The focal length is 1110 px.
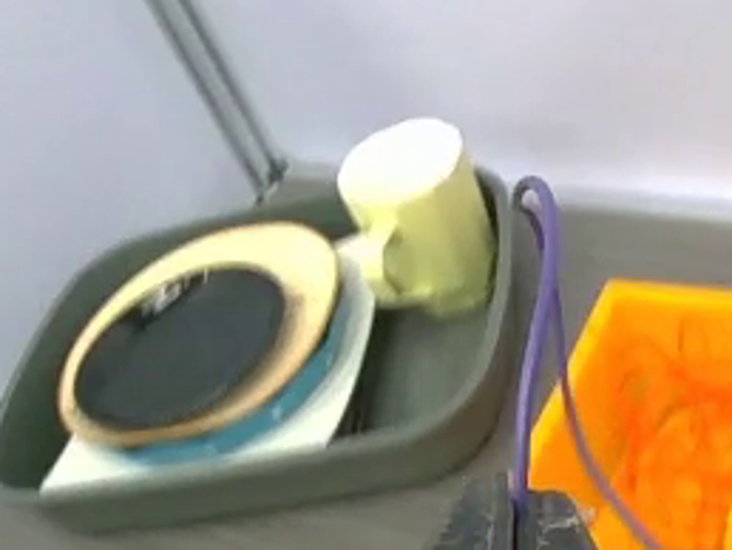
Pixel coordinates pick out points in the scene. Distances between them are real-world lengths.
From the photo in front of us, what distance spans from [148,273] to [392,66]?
24.2 centimetres

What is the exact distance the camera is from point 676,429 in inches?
23.78

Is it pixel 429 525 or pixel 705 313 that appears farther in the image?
pixel 429 525

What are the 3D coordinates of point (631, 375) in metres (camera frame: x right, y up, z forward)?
(0.148, -0.056, 0.606)

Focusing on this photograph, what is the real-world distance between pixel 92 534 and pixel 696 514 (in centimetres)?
39.2

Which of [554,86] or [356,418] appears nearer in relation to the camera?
[356,418]

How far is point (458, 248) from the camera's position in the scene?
2.337ft

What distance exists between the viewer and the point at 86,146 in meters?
0.919

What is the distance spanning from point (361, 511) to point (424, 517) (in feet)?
0.141

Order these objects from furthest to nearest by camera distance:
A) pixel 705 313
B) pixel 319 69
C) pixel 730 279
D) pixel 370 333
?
1. pixel 319 69
2. pixel 370 333
3. pixel 730 279
4. pixel 705 313

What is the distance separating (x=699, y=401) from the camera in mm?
605

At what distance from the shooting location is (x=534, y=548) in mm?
113

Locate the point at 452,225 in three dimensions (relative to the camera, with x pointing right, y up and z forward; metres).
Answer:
(0.055, 0.030, 0.703)

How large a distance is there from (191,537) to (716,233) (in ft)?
1.283

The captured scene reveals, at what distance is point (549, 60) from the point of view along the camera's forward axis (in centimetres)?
77.7

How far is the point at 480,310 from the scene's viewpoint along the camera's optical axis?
2.454 ft

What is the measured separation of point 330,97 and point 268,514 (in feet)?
1.278

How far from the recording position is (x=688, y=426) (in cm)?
60.2

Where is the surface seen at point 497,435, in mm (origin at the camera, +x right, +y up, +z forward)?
(79, -96, 660)

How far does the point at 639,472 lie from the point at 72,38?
1.827ft

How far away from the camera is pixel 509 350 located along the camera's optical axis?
68.1cm

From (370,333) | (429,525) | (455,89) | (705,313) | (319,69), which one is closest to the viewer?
(705,313)

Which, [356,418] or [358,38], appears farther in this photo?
[358,38]
